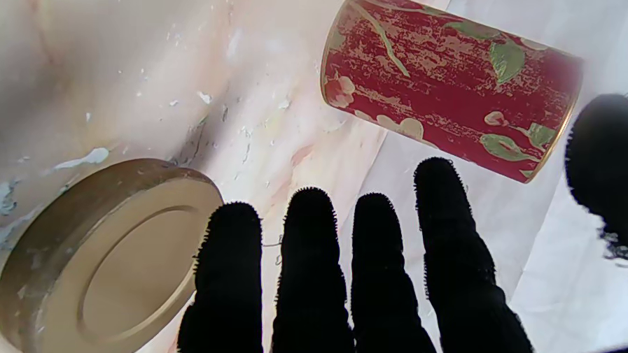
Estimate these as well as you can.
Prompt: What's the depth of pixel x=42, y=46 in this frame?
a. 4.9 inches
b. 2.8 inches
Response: a

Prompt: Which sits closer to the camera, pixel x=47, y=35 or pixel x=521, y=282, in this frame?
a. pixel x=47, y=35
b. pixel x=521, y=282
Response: a

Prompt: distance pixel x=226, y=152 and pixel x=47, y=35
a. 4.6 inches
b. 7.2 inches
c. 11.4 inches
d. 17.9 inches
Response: a

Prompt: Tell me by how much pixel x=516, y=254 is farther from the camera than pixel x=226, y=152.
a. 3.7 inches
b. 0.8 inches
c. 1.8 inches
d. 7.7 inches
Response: d

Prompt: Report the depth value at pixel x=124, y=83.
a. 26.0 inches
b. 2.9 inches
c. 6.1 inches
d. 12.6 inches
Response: c

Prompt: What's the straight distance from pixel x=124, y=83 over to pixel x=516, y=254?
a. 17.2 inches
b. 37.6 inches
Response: a

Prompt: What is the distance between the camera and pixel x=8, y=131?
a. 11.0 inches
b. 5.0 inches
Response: b

